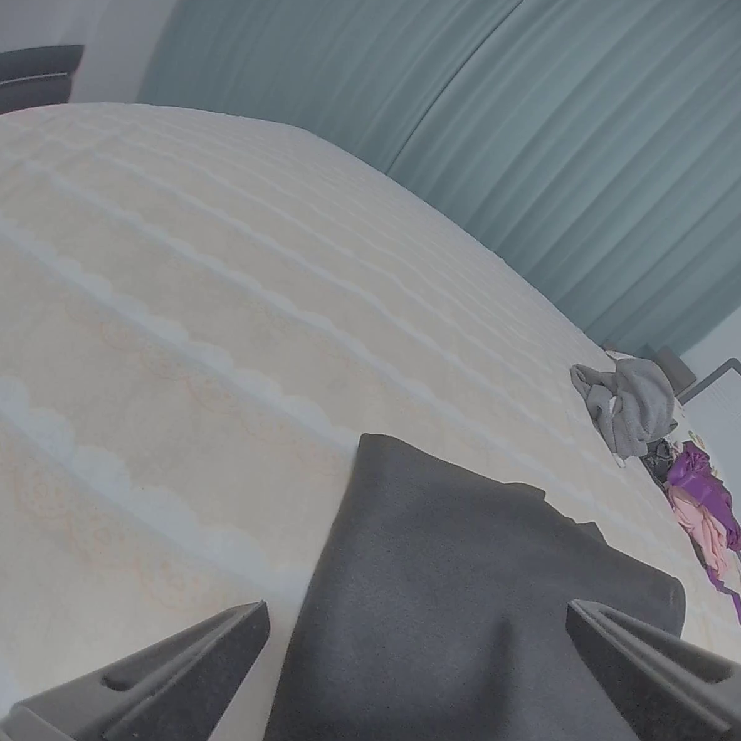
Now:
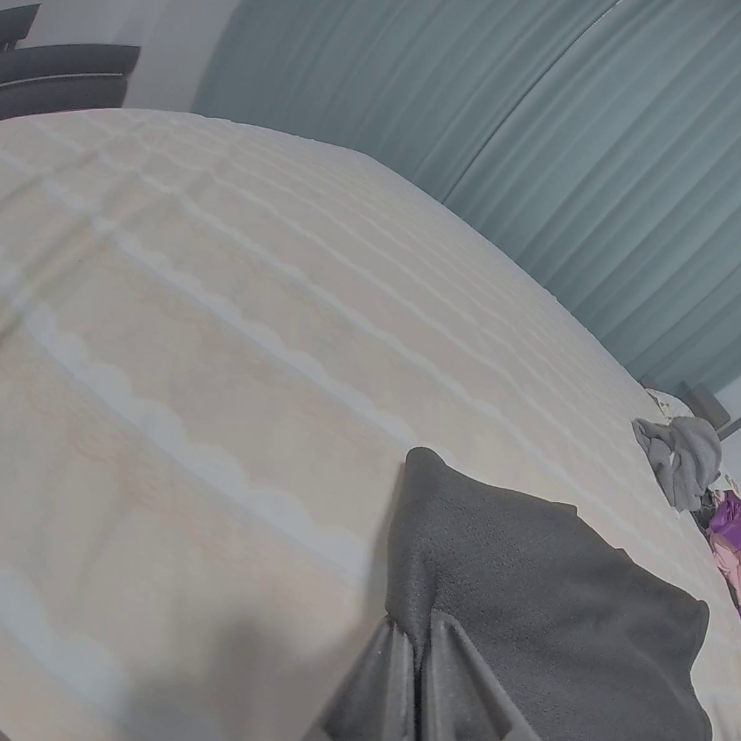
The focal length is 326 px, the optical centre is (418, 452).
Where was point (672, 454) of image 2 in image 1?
[614, 398]
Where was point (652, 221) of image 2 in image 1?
[604, 181]
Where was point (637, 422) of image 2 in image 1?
[575, 369]
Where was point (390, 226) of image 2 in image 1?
[283, 178]
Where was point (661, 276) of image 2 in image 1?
[616, 237]
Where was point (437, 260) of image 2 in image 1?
[331, 205]
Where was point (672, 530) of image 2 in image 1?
[611, 476]
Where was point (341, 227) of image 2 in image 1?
[213, 177]
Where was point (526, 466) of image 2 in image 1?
[357, 376]
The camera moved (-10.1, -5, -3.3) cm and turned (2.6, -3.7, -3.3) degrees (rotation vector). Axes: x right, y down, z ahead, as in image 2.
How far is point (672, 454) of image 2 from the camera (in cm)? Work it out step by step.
In image 1: (614, 398)
Lens distortion: too large to triangulate
Depth ≈ 48.2 cm
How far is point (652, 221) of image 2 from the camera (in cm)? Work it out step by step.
In image 1: (604, 181)
Lens distortion: too large to triangulate
Depth ≈ 102.9 cm
